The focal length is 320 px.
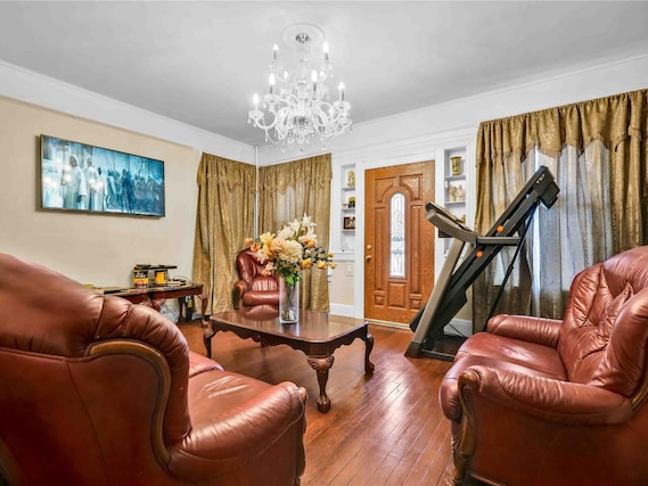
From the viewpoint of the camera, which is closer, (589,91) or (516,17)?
(516,17)

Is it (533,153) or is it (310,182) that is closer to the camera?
(533,153)

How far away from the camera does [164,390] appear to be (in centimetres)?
84

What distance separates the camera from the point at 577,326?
199 centimetres

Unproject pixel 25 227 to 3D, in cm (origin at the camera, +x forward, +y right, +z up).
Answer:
(310, -293, 16)

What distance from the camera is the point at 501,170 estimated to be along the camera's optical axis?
3.54 m

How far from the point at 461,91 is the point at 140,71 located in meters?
3.39

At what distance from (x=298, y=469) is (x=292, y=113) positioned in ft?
8.09

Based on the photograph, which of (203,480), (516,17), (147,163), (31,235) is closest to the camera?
(203,480)

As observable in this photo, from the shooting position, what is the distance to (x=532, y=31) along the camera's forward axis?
8.77ft

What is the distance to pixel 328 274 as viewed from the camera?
492cm

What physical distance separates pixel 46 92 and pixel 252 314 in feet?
10.1

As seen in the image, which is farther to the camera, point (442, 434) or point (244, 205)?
point (244, 205)

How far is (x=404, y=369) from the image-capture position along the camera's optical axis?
2.83 metres

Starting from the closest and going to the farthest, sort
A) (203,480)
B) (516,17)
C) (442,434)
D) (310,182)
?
1. (203,480)
2. (442,434)
3. (516,17)
4. (310,182)

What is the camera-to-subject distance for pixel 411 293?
423 cm

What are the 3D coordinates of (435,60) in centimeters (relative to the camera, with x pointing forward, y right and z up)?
(306, 104, 171)

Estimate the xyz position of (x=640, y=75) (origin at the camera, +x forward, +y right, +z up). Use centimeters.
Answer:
(301, 288, 152)

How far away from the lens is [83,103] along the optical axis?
3.48 metres

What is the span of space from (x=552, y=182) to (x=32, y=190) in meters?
4.94

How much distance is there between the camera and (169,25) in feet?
8.15

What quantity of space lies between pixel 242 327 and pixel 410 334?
229 cm

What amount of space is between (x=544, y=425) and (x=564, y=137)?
10.2ft
